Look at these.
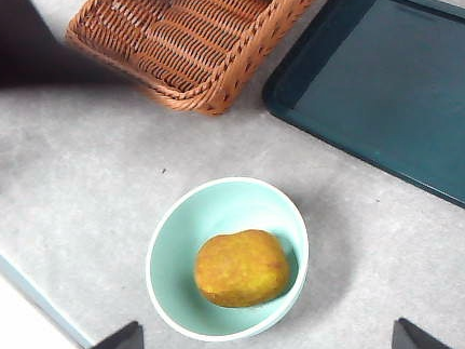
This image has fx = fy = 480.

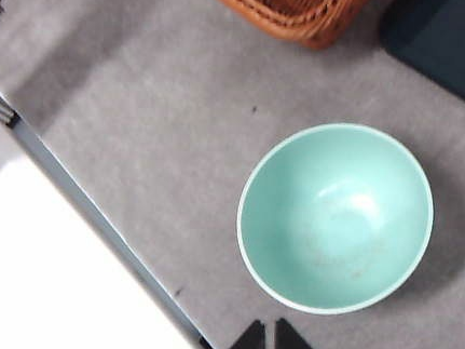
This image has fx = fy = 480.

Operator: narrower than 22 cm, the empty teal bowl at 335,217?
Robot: yes
